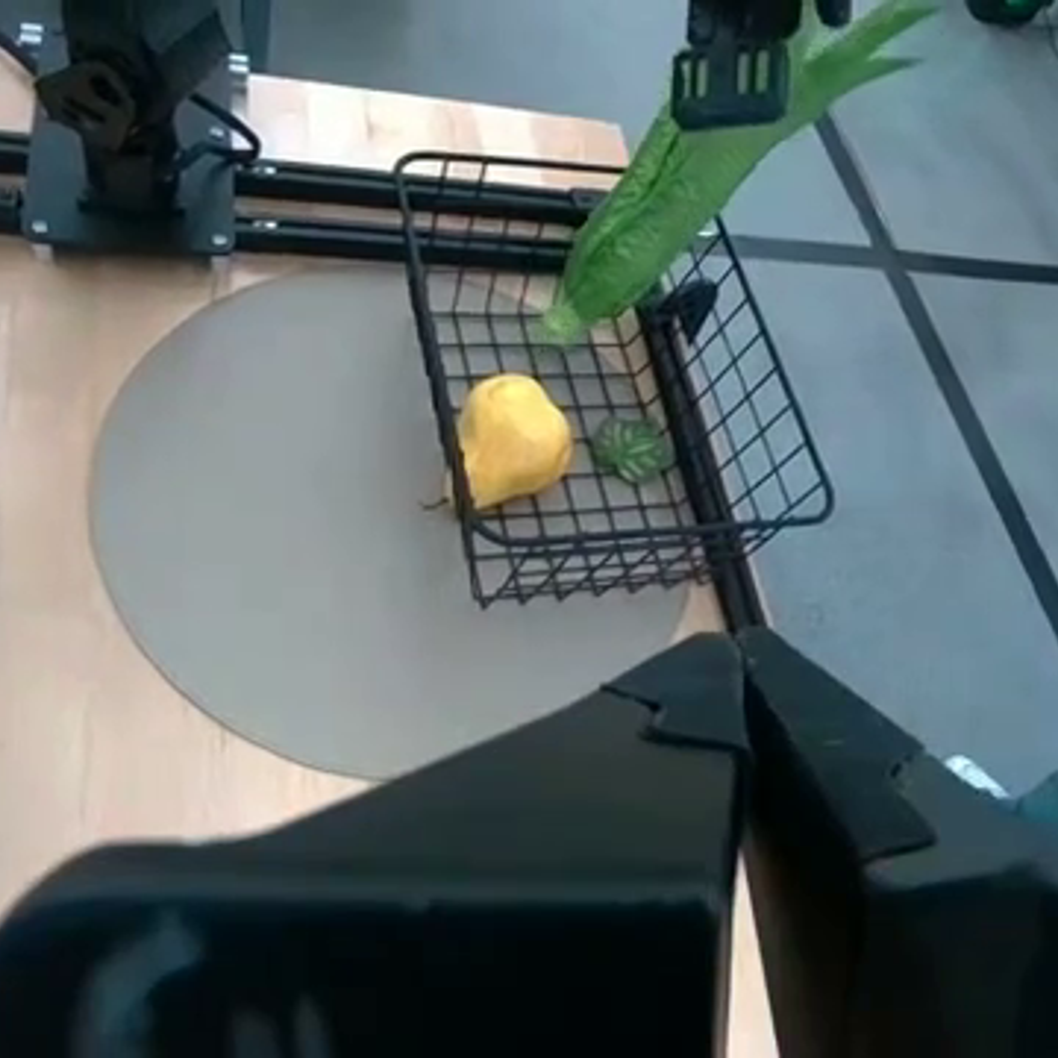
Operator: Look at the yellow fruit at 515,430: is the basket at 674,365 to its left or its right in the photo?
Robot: right
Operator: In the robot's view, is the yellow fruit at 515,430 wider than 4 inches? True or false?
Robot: false
